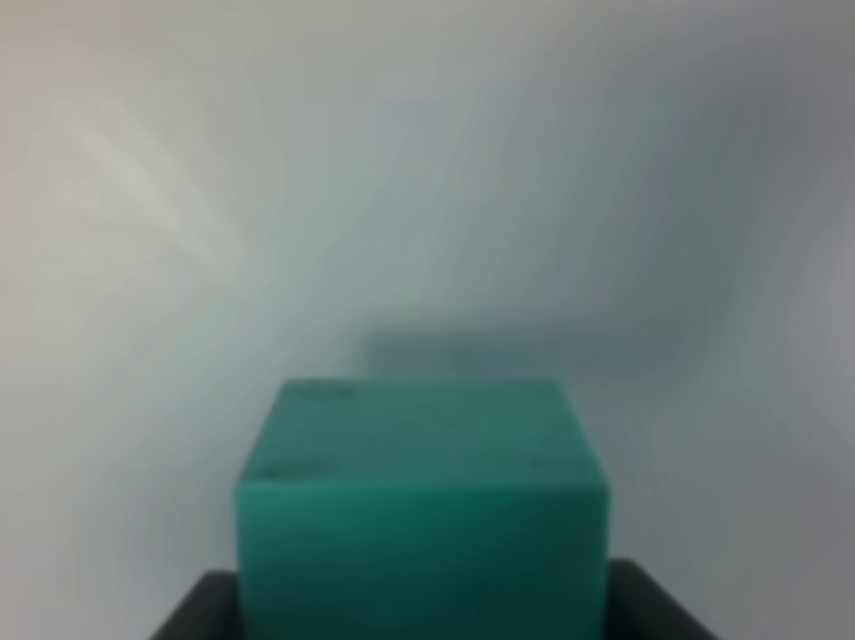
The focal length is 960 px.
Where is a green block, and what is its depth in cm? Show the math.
Position in the image: (422, 522)
Endpoints: (241, 569), (604, 569)
Apparent span = 604 - 241 = 363 px
Actual span ~ 3.9 cm
Depth = focal length * actual span / apparent span = 960 * 3.9 / 363 = 10.3 cm
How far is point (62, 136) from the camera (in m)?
0.16
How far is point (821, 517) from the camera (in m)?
0.19
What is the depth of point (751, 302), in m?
0.18
